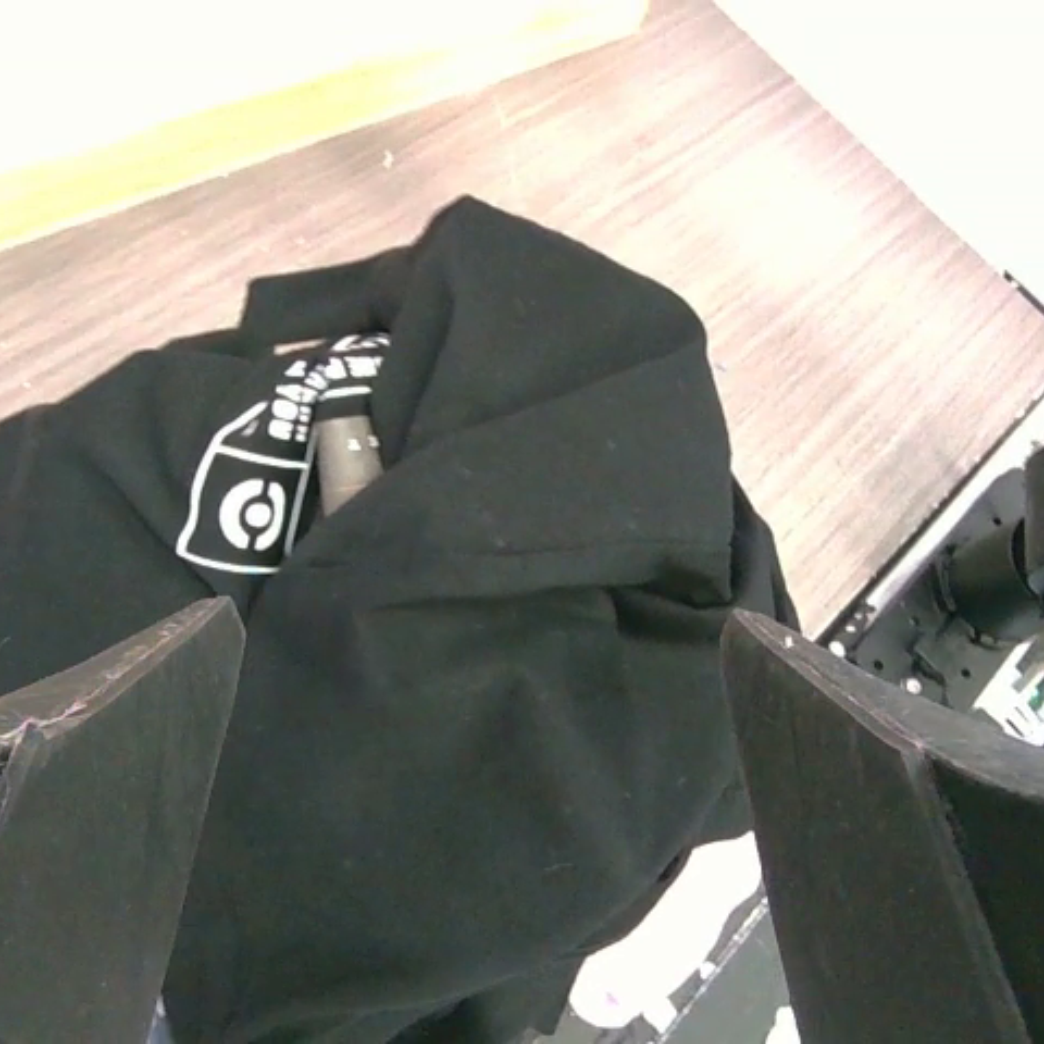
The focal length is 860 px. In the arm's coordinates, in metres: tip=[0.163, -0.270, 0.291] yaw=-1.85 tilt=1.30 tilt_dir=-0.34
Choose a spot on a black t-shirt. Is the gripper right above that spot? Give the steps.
Black t-shirt: pixel (479, 751)
Where the gripper would land: (424, 700)
Gap right in the picture: about 0.015 m
Gap up in the picture: about -0.010 m
Picture right, in the arm's axes = (cos(yaw), sin(yaw)) = (cos(-1.85), sin(-1.85)) = (-0.276, -0.961)
Picture up, in the arm's axes = (-sin(yaw), cos(yaw)) = (0.961, -0.276)
Move = gap right * picture right + gap up * picture up = 0.015 * (-0.276, -0.961) + (-0.010) * (0.961, -0.276) = (-0.014, -0.012) m
Goal = tip + move = (0.163, -0.270) + (-0.014, -0.012) = (0.149, -0.282) m
Distance to move = sqrt((-0.014)^2 + (-0.012)^2) = 0.018 m
Lined up (within 0.02 m)? 0.018 < 0.02, so yes
